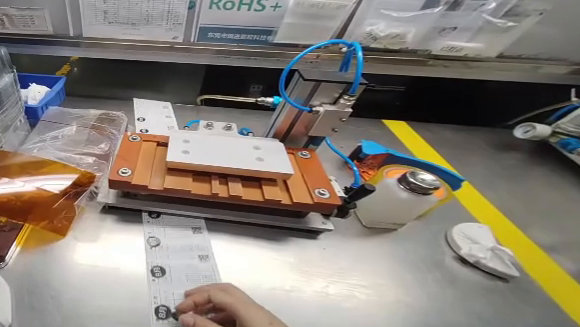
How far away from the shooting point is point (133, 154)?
423mm

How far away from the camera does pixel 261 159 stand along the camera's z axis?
0.472m

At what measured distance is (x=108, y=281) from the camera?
14.22 inches

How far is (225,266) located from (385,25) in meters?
0.604

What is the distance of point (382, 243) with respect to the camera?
59.1 centimetres

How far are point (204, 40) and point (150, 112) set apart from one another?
0.232m

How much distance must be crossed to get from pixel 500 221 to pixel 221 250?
0.456 meters

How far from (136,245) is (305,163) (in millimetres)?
293

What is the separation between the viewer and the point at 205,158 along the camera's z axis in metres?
0.431

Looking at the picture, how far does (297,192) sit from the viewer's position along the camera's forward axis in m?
0.481

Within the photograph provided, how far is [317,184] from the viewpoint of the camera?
504 millimetres

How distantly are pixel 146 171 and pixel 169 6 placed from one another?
418 mm

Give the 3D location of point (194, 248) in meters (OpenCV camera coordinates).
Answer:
(-0.120, 0.157, 0.443)

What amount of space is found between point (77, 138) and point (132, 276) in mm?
305

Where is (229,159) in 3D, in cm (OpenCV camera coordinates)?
(-7.3, -0.4, 44.7)

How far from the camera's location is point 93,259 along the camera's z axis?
37.3 cm

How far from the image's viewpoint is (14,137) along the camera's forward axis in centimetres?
40.0

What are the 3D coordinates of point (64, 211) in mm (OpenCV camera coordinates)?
(-305, 104, 392)
